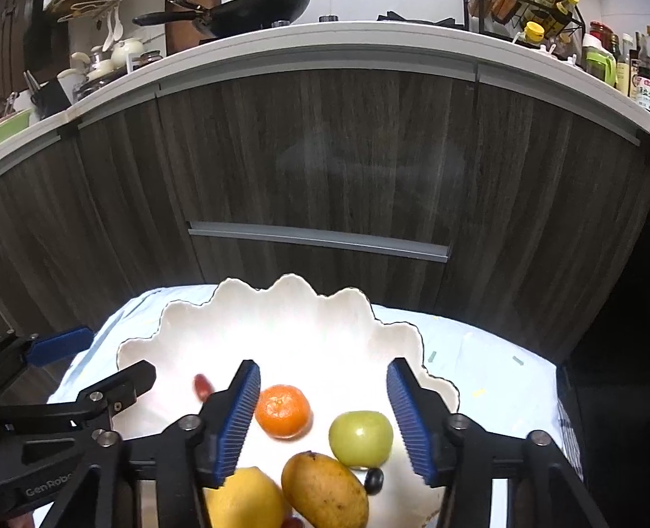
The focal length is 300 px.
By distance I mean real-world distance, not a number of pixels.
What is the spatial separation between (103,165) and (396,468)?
2.892ft

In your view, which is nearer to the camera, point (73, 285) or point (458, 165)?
point (458, 165)

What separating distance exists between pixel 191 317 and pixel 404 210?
393mm

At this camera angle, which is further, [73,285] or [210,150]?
[73,285]

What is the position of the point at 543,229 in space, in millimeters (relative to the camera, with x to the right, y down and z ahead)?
(404, -74, 437)

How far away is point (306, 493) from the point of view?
14.8 cm

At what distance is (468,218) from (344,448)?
0.442 m

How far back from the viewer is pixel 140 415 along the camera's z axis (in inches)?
7.72

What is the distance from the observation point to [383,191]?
1.626ft

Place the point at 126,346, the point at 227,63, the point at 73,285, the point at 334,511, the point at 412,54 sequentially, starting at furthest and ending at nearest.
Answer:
the point at 73,285 → the point at 227,63 → the point at 412,54 → the point at 126,346 → the point at 334,511

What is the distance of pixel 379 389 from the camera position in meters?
0.229

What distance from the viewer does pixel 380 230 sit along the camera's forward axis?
54.5 cm

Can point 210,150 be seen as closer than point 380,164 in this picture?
No

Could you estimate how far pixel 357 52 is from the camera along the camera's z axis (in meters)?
0.363

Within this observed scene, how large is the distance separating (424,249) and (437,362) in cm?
31.0

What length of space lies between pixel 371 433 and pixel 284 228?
475 mm

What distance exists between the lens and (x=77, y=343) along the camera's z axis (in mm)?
146

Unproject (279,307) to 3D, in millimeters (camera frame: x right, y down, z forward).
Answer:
(-44, 42, 278)

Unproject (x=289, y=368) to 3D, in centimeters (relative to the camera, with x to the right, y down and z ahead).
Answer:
(-3.4, 9.9, 26.7)

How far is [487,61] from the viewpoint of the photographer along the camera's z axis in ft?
1.017

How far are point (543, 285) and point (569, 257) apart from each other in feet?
0.284

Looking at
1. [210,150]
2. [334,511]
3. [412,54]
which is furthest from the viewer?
[210,150]

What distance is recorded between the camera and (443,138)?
1.350 feet
